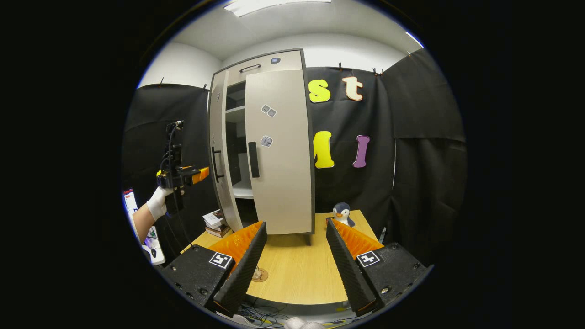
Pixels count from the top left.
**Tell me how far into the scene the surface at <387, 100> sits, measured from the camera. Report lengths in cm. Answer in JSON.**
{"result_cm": 76.8}

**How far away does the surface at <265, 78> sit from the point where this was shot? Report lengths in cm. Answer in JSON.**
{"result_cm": 41.3}

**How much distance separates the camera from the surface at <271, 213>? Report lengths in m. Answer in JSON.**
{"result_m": 0.561}

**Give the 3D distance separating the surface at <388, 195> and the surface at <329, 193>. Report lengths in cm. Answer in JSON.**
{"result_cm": 55.1}

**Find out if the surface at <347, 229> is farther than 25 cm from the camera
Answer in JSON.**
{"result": false}

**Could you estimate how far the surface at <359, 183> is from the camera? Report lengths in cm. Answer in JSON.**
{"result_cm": 100.9}

